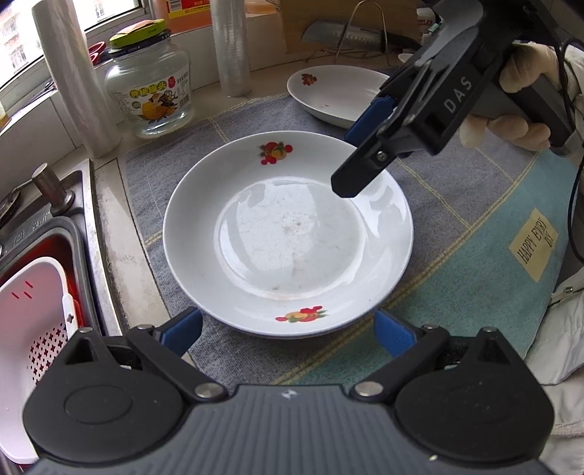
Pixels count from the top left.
Checking: how far is the spot at pixel column 385, row 335 from the spot at pixel column 440, row 308, in millimeters? Number only.
102
Which is the more distant of the spot at pixel column 421, row 370 and the spot at pixel column 257, row 212?
spot at pixel column 257, row 212
Tell me the distance from the viewpoint to the spot at pixel column 86, row 292. In millimeters, please. Number only.
196
If I drew a straight line from the spot at pixel column 198, row 28 to the spot at pixel column 86, row 292, how long would it be, in millimeters? Number only.
398
For the spot at pixel column 198, row 28 and the spot at pixel column 440, row 308, which is farther from the camera?
spot at pixel column 198, row 28
Where along the depth axis is the spot at pixel column 385, row 335, counting from the camera, in millimeters? Number only.
118
Depth estimate for the spot at pixel column 264, row 147, please. In millimeters, please. Number only.
242
how far is the spot at pixel column 264, row 147 from the spot at pixel column 257, row 212 in real life
In millimeters, please. Number only.
65
